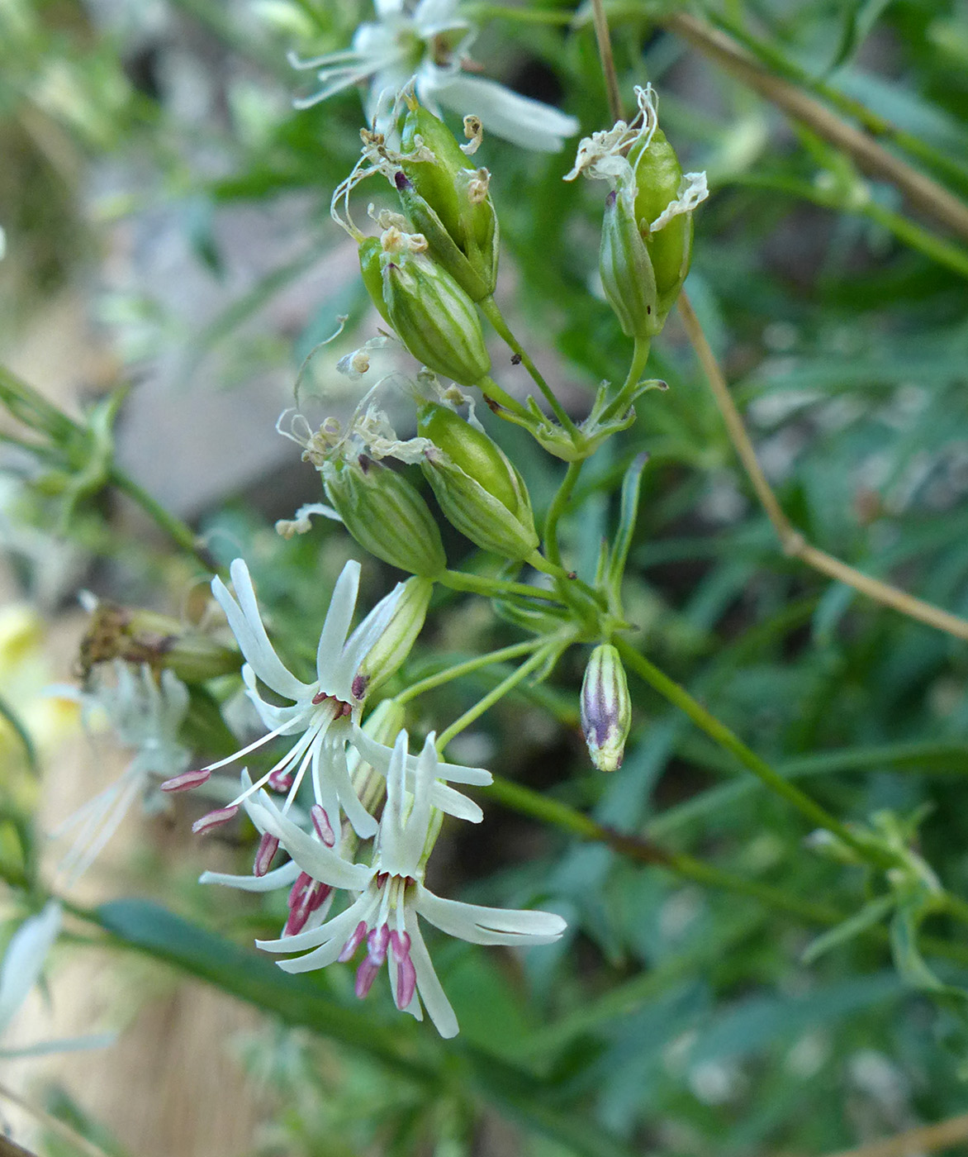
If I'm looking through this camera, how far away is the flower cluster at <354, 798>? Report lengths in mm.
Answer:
79 mm.
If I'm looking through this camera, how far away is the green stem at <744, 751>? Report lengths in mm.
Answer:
92 mm.
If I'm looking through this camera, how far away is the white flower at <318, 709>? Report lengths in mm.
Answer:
82 mm.
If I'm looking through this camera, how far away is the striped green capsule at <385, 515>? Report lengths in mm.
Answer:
81 mm.
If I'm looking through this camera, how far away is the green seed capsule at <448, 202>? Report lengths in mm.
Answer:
80 mm.
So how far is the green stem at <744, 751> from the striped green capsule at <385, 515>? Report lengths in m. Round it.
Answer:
0.03 m.
